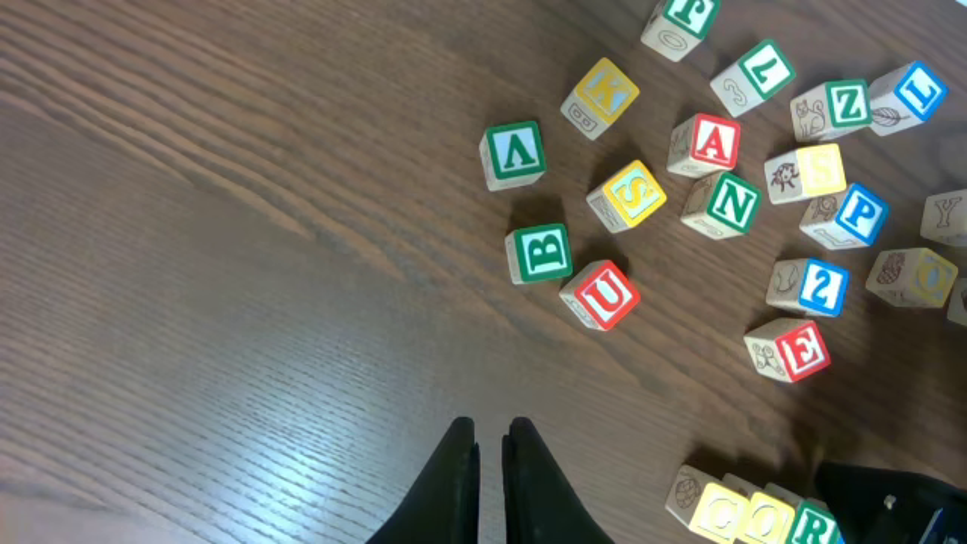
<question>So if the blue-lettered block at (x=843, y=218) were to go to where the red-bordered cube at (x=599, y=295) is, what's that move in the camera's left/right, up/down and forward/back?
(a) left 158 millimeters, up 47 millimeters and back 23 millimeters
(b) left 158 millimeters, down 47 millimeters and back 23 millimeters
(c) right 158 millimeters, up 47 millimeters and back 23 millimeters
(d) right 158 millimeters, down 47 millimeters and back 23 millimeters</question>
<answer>(b)</answer>
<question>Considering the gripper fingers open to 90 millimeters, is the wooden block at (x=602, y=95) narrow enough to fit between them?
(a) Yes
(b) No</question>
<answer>(a)</answer>
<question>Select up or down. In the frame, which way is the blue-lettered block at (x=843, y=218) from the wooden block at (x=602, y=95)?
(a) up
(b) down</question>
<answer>(b)</answer>
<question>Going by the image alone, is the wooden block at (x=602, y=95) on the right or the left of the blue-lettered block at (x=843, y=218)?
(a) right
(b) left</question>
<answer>(b)</answer>
